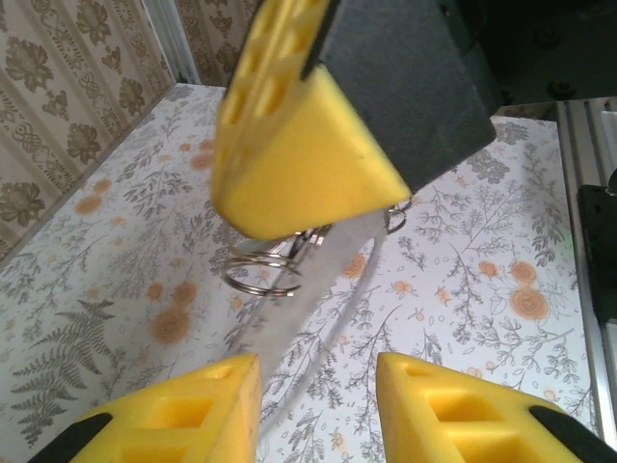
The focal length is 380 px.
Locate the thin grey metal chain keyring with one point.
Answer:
(275,261)

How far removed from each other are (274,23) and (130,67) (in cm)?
73.7

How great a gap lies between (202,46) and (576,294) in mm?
775

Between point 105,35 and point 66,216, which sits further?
point 105,35

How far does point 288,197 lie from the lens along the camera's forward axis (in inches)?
3.25

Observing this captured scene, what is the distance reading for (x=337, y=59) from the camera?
0.223 feet

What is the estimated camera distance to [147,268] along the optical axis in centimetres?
48.2

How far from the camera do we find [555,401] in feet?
1.140

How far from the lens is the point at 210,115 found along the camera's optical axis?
0.689 m

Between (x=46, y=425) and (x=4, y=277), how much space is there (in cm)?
23.0

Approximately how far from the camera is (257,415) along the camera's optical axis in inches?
3.54

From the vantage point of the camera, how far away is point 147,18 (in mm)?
712

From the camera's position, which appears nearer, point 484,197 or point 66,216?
point 484,197

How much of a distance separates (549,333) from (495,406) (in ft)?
1.300

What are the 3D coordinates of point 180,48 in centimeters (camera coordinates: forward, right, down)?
(77.1, -27.1, -38.0)

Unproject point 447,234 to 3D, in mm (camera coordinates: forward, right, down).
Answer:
(477, 173, 3)

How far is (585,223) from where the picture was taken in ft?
1.513

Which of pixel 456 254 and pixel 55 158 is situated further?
pixel 55 158
